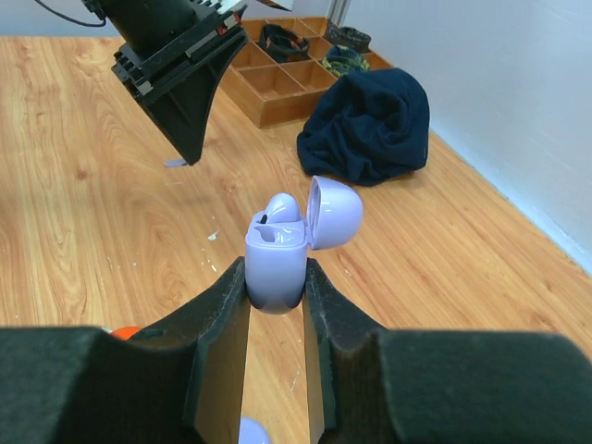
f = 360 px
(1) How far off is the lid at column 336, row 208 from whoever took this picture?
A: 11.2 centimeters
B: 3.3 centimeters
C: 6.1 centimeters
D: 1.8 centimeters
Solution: A
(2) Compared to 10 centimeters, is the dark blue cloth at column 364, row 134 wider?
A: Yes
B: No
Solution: A
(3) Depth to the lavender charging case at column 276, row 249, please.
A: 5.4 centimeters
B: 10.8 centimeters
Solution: B
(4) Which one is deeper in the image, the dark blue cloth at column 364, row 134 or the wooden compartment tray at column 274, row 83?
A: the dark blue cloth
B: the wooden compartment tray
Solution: B
